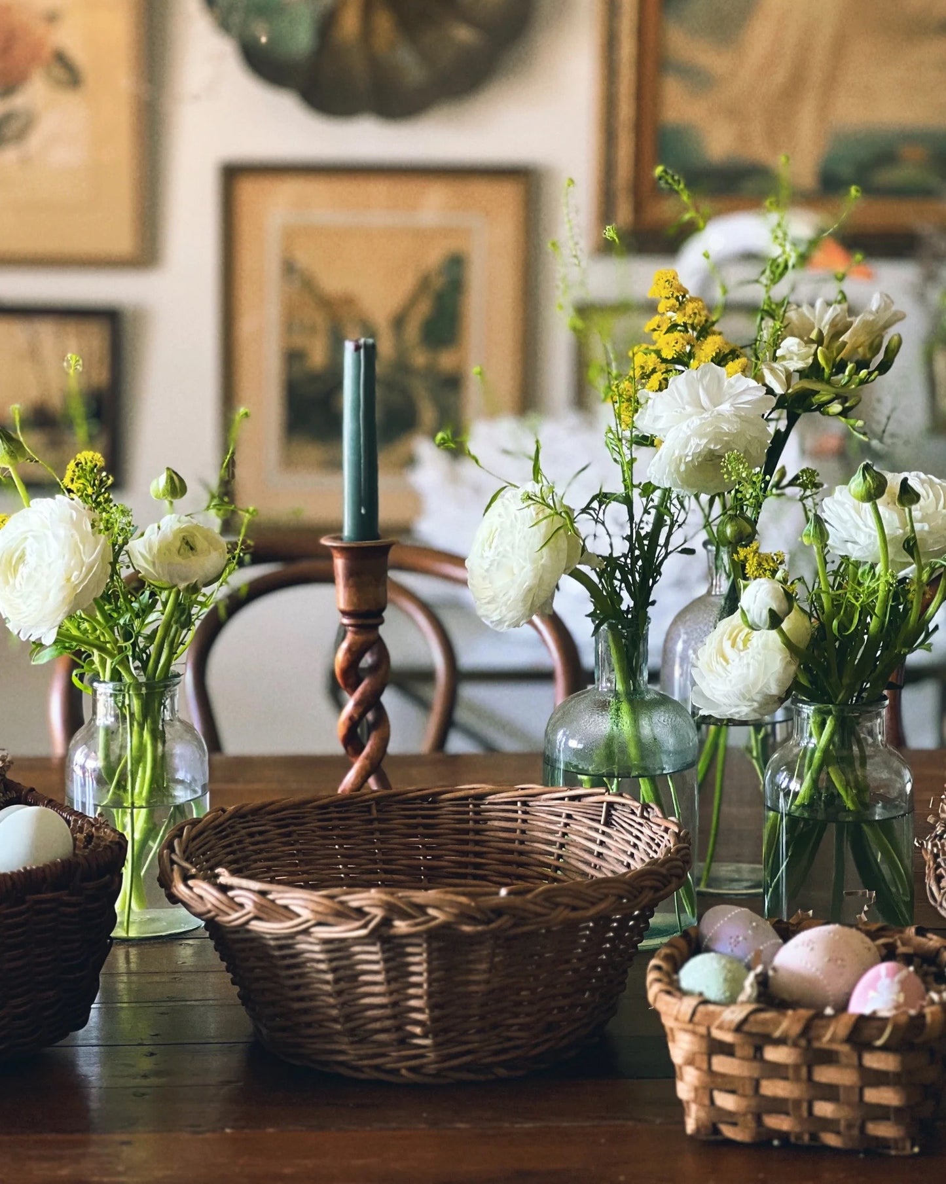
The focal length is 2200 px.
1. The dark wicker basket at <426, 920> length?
Roughly 0.28 m.
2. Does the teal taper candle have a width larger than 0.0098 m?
Yes.
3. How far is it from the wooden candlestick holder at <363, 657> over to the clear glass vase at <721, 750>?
About 0.26 m, straight-line.
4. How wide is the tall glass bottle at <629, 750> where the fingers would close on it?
I'd say 0.10 m.
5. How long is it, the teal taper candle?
close to 0.13 m
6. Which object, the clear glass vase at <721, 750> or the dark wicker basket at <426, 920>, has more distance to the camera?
Looks like the clear glass vase.
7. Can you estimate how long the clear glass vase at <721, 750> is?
Approximately 0.25 m.
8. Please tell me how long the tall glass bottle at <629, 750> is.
It measures roughly 0.19 m.
